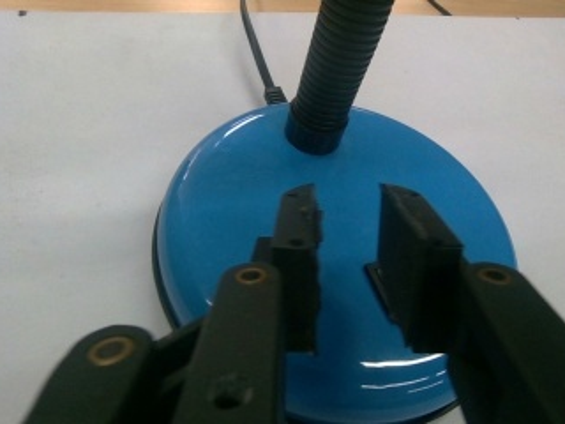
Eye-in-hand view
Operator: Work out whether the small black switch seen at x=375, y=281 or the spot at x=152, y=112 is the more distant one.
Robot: the spot at x=152, y=112
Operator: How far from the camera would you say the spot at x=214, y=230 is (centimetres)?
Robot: around 13 centimetres
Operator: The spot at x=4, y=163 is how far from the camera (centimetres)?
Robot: around 16 centimetres
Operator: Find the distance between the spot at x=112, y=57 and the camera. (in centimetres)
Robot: around 22 centimetres
